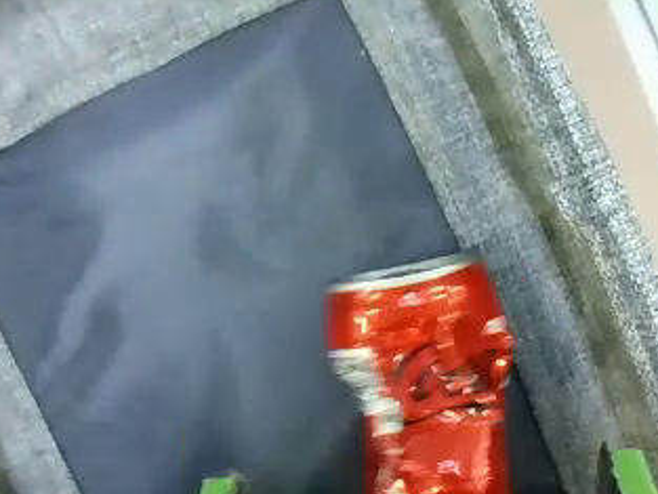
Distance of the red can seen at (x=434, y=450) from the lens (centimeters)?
Approx. 21.8 cm.
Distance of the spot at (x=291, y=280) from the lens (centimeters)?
Approx. 25.8 cm.
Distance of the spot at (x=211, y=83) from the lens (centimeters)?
Approx. 25.8 cm.
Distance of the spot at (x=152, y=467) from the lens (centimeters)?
Approx. 25.4 cm.
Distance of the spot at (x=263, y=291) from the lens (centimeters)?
Approx. 25.8 cm.
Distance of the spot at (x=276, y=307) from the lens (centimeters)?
Approx. 25.7 cm.
